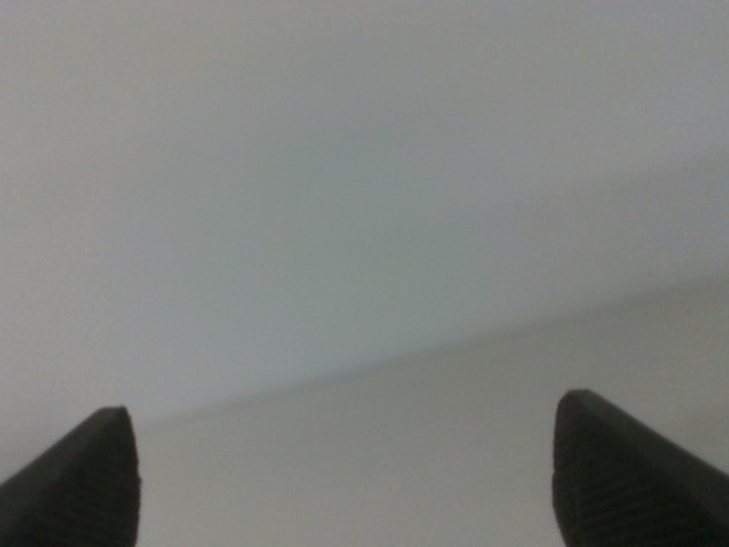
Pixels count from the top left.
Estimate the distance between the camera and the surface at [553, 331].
722 millimeters

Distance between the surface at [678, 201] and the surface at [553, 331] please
175 millimeters

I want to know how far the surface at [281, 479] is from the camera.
630 millimeters

